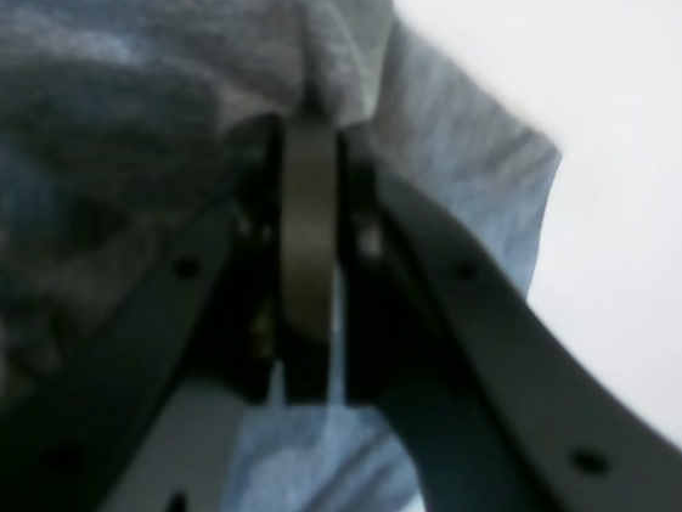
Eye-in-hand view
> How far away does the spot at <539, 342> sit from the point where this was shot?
About 7.4 cm from the camera.
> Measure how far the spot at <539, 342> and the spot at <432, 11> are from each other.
~10.9 cm
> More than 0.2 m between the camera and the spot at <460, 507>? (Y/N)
N
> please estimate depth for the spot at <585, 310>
I'd say 20.2 cm.
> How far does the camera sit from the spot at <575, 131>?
Its depth is about 18.1 cm.
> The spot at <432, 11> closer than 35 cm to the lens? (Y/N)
Y
